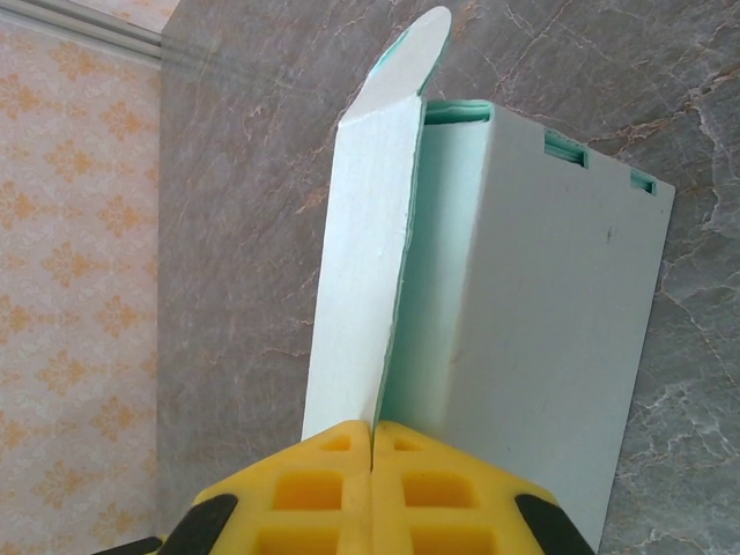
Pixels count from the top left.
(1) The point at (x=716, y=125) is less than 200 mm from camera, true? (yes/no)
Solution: Yes
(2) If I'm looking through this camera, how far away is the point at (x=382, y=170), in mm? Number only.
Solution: 91
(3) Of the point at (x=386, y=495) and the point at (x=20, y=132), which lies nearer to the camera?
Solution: point at (x=386, y=495)
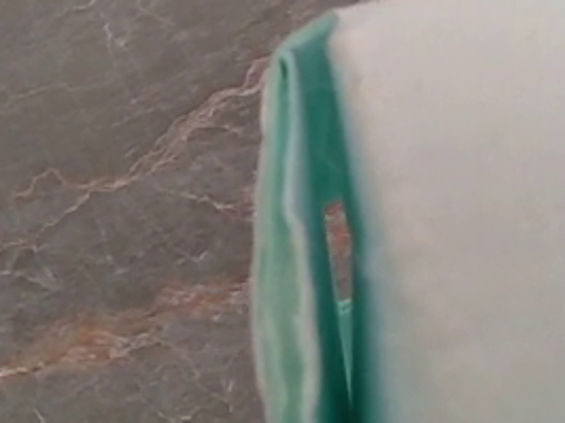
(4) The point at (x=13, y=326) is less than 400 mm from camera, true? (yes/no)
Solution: Yes
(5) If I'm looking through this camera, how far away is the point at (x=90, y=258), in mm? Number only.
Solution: 172
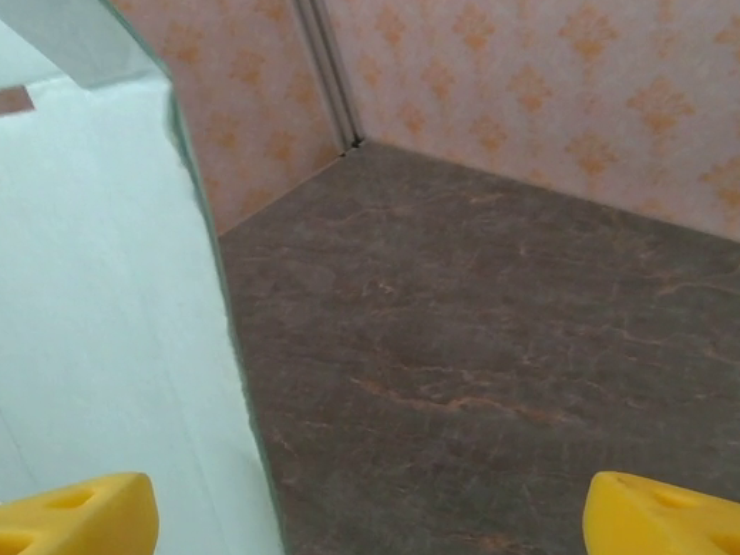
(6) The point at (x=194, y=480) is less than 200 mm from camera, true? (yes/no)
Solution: Yes
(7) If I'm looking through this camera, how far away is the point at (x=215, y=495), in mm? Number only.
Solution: 132
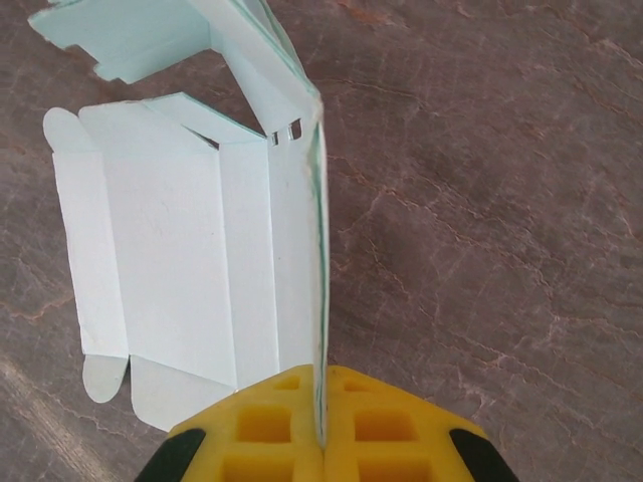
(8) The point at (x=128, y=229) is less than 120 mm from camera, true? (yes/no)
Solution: No
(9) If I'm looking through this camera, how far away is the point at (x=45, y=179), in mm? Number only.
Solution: 287
